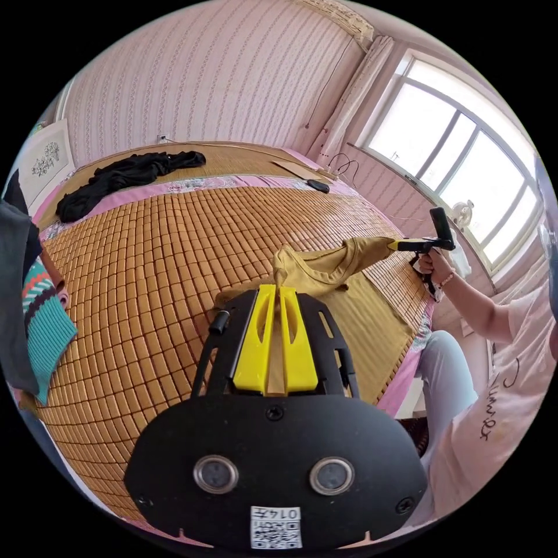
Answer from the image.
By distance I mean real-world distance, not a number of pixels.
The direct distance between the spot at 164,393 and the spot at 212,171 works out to 88.1 centimeters.
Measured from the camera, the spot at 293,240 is 49.8 centimeters away.
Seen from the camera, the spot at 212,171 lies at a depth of 65.0 centimeters.
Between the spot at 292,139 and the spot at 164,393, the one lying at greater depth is the spot at 292,139.
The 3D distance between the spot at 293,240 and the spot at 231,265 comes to 22.2 centimeters.
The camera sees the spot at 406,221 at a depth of 135.5 centimeters.
